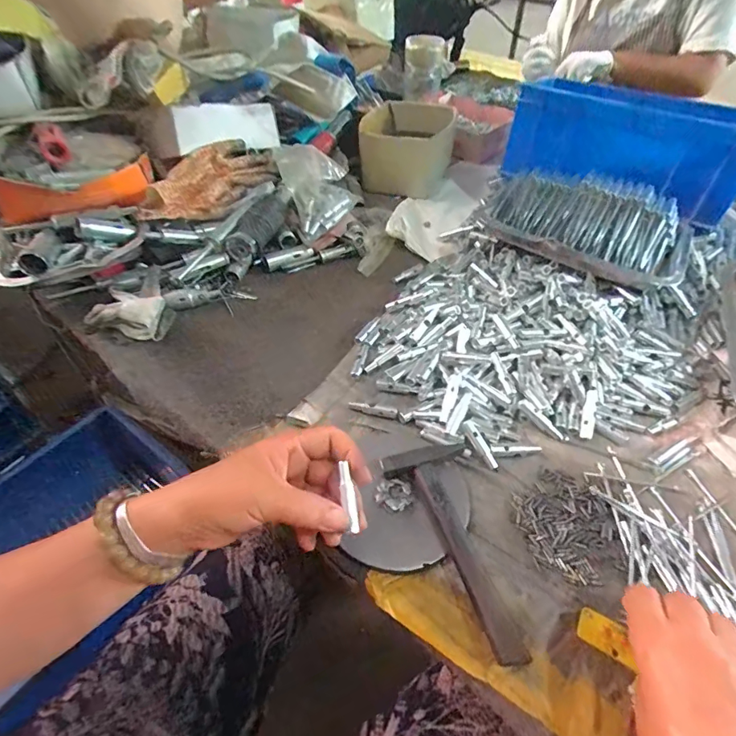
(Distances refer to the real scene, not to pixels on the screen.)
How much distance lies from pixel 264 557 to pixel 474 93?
1.119 meters

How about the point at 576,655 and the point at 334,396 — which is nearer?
the point at 576,655

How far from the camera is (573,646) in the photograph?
1.063ft

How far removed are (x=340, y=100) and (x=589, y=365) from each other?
0.564 m

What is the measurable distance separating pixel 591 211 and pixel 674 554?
41.9 cm

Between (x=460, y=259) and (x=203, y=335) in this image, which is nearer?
(x=203, y=335)

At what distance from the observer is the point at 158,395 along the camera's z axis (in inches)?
18.42

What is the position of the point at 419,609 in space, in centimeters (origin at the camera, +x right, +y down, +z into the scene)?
(3.9, 18.4, 34.1)

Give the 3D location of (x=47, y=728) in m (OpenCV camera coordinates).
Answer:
(-0.290, 0.325, 0.406)

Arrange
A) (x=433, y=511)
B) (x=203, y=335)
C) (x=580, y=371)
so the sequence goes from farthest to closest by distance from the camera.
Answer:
(x=203, y=335) → (x=580, y=371) → (x=433, y=511)

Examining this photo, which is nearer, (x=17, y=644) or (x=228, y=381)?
(x=17, y=644)

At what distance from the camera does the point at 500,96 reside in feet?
3.519

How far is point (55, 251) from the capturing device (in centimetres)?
54.0

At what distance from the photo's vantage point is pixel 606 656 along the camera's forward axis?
32.1 centimetres

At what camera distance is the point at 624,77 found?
1065 mm

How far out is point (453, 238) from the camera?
0.671 m

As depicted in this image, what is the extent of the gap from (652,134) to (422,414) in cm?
50.3

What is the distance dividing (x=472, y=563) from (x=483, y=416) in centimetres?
14.5

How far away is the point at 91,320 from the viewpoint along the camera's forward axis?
507 mm

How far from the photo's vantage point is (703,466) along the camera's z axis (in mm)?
432

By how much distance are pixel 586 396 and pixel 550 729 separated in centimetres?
28.9

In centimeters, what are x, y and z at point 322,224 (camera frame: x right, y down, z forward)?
(-6.4, -20.3, 63.7)

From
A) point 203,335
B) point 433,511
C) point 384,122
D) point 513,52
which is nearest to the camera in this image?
point 433,511
